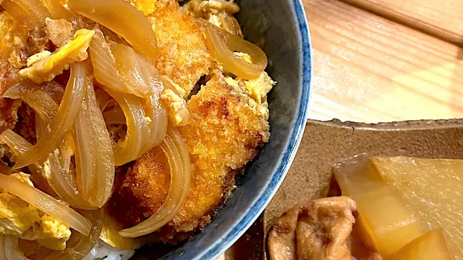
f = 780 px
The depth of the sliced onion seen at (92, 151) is 27.3 cm.
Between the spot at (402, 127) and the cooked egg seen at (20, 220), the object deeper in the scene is the spot at (402, 127).
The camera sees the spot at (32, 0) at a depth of 28.6 cm.
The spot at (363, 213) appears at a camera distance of 33.5 cm.
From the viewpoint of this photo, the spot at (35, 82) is 27.4 cm away.
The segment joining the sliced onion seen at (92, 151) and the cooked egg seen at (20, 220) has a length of 3.6 cm.
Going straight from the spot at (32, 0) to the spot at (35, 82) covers 3.4 cm.
